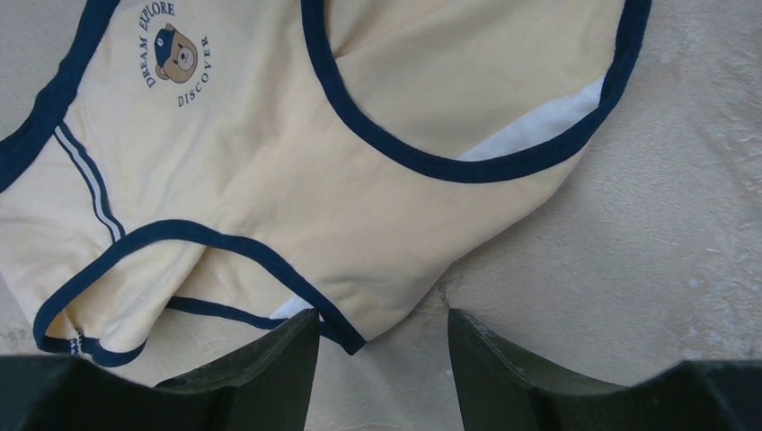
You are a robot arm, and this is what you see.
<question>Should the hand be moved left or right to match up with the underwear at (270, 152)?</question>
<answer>left</answer>
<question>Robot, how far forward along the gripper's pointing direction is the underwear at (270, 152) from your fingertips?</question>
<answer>5.3 centimeters</answer>
